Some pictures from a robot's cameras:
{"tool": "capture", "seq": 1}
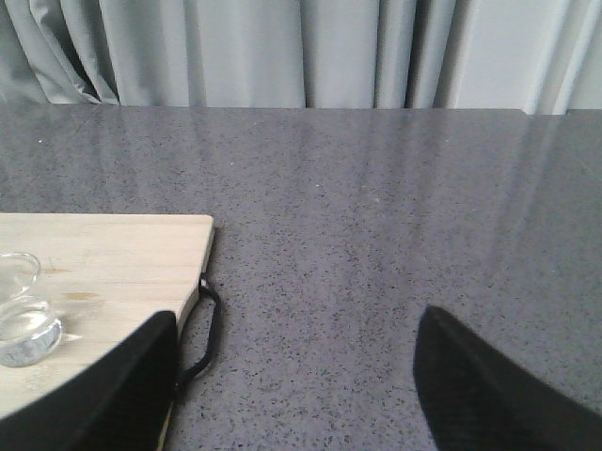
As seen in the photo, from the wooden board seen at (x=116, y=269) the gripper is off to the right.
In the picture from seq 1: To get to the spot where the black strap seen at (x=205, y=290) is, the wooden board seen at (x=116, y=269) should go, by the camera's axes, 0.076 meters to the right, 0.016 meters down and 0.007 meters back.
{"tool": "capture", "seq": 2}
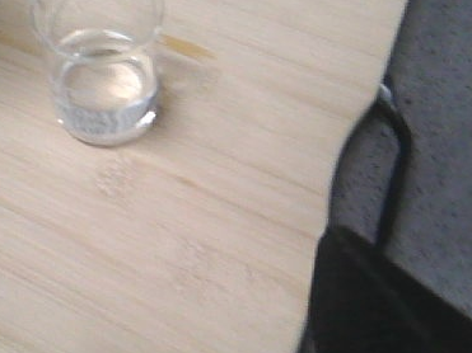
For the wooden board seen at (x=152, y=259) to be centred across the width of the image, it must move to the right.
